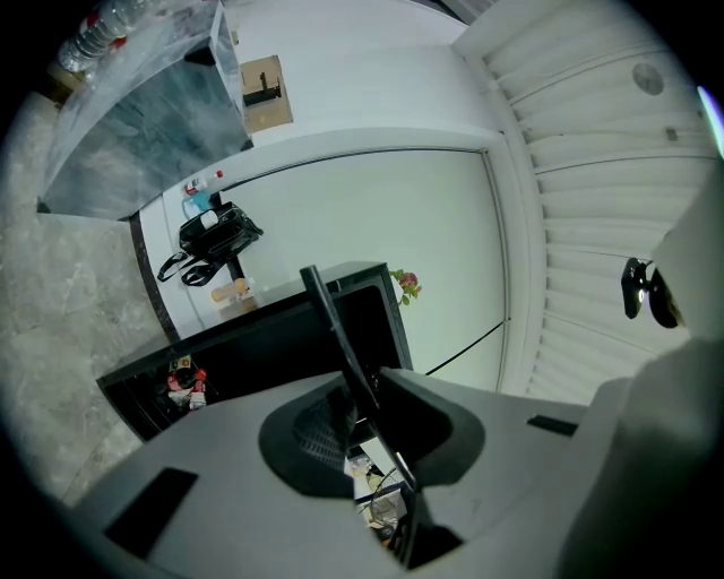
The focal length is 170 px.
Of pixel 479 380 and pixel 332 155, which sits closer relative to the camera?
pixel 332 155

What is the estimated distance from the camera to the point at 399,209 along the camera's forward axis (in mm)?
1017

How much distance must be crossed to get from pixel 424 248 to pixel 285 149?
3.301ft

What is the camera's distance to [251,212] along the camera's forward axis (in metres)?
0.785

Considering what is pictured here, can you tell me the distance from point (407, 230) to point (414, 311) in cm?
56.0

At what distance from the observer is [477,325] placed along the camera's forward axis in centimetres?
143.8

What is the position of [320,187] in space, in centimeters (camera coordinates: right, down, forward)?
(-25.2, -57.4, 87.0)

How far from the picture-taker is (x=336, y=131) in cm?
65.8

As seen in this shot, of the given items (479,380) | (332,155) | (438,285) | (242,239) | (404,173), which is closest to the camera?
(242,239)

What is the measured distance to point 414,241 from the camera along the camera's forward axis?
3.537 feet

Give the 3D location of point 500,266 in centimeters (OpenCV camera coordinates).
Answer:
(134.4, -21.7, 142.8)

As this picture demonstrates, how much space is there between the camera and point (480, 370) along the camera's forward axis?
1.615m

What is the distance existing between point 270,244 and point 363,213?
1.817ft

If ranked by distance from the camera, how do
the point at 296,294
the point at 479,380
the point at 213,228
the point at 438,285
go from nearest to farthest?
the point at 296,294
the point at 213,228
the point at 438,285
the point at 479,380

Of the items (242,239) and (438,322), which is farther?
(438,322)

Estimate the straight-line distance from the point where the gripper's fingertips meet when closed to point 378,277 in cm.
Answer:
25.2

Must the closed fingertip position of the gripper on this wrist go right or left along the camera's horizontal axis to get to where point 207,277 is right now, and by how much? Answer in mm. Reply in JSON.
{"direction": "left", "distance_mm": 742}

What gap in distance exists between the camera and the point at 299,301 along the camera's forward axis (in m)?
0.310

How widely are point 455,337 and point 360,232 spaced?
1.185m

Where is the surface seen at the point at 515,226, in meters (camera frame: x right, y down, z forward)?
(1.412, -0.579, 1.247)

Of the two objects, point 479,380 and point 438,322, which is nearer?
point 438,322

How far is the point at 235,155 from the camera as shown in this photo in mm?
536

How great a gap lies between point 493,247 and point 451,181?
73.1 cm

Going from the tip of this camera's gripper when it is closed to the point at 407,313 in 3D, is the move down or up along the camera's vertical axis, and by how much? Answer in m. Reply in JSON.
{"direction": "down", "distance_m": 0.126}

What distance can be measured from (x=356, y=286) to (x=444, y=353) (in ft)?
4.463

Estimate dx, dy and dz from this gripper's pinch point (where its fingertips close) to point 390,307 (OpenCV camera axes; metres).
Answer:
(0.048, -0.012, 0.259)

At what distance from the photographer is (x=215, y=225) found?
1.785ft
